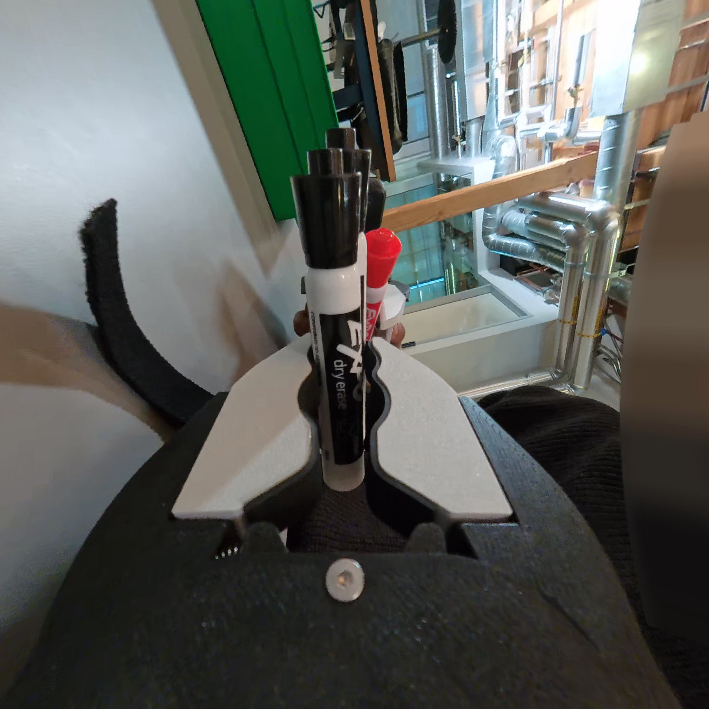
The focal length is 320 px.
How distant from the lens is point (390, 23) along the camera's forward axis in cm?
462.6

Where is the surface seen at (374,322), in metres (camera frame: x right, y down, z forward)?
(0.012, -0.018, 0.187)

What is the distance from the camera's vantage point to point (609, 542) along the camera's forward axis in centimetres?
23.8

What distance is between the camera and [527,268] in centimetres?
412.9

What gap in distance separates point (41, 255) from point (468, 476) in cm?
12.7

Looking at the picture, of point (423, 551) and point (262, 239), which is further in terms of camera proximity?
point (262, 239)

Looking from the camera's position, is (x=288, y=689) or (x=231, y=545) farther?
(x=231, y=545)

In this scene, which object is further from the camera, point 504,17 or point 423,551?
point 504,17

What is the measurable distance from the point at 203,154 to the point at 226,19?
7.60 inches

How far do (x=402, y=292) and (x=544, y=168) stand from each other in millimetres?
3210

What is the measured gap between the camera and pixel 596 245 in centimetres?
236.1

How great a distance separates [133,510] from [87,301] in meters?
0.073

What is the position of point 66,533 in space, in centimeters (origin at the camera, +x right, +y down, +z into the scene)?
(-7.1, 4.4, 7.7)

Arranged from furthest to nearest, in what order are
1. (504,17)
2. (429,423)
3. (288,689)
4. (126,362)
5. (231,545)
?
(504,17), (126,362), (429,423), (231,545), (288,689)

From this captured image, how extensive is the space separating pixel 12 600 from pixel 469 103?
5598mm

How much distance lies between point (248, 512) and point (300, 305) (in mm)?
381

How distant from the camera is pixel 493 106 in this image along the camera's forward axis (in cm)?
385.6

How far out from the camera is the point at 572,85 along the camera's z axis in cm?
235.7

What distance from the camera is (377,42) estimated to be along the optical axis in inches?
54.56

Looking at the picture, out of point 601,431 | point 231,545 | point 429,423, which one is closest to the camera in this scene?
point 231,545

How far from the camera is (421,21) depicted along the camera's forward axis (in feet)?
14.971

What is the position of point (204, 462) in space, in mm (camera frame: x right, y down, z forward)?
(-34, 25, 72)

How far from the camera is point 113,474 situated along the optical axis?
3.67 inches
